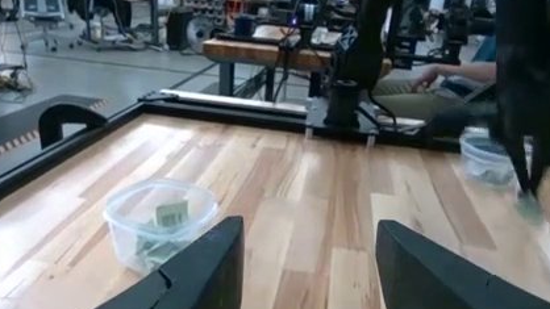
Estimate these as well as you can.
what is distance between pixel <138, 301> and pixel <116, 45>
[m]
~5.24 m
Could you estimate how far pixel <151, 41> is from the camera, in m?
~4.77 m
Looking at this photo, what's the depth of pixel <244, 46>, in m?
~1.44 m
If I'm looking through this camera, how far away is pixel <138, 301>, in m?
~0.06 m
What's nearer the camera in this picture, pixel <116, 45> or pixel <163, 79>?
pixel <163, 79>
